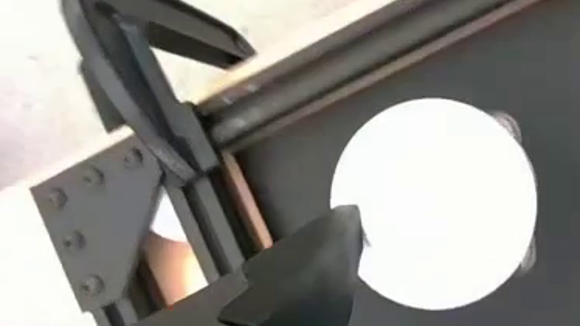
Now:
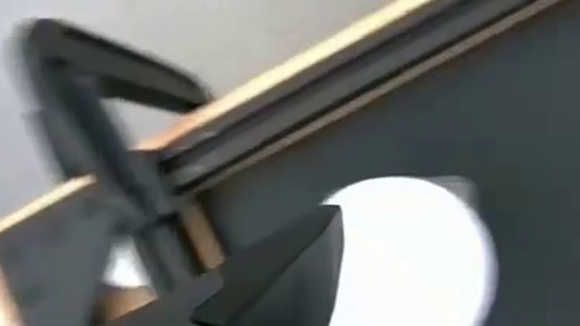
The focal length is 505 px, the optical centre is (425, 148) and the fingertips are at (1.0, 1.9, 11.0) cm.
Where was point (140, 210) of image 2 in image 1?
[181, 164]
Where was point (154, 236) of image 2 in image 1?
[195, 190]
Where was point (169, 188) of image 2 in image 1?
[210, 143]
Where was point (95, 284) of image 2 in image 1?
[139, 236]
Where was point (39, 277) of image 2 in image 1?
[84, 225]
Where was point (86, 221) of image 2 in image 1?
[131, 171]
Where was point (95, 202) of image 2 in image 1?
[140, 152]
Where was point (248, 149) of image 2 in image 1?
[290, 107]
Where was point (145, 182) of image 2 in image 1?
[186, 136]
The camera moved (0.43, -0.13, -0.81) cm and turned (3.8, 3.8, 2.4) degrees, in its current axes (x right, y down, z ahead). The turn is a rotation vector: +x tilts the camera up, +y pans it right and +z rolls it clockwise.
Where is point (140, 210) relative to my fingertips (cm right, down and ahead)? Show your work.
Match in image 1: (181, 164)
Lens distortion: small
With the camera's turn undone = (181, 164) rotated by (-3.8, -3.8, -2.4) degrees = (139, 210)
Disparity in x = 139 − 140 = -1 px, too small to triangulate
Depth ≈ 20.2 cm
Right of the camera = (x − centre x) × depth ÷ focal length = (140 − 425) × 20.2 ÷ 505 = -11.4 cm
Down from the camera = (y − centre y) × depth ÷ focal length = (210 − 148) × 20.2 ÷ 505 = 2.5 cm
Offset = (right, down, depth) − fingertips = (-11.4, 2.5, 20.2) − (1.0, 1.9, 11.0) = (-12.4, 0.6, 9.2) cm
Between the fingers? no
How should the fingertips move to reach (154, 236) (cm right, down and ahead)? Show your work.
Match in image 1: (195, 190)
Lens distortion: small
With the camera's turn undone = (195, 190) rotated by (-3.8, -3.8, -2.4) degrees = (154, 237)
Disparity in y = 237 − 236 = 1 px, too small to triangulate
Depth ≈ 20.9 cm
Right of the camera ≈ -11.4 cm
Down from the camera ≈ 3.7 cm
Offset = (right, down, depth) − fingertips = (-11.4, 3.7, 20.9) − (1.0, 1.9, 11.0) = (-12.4, 1.8, 9.9) cm
Between the fingers? no
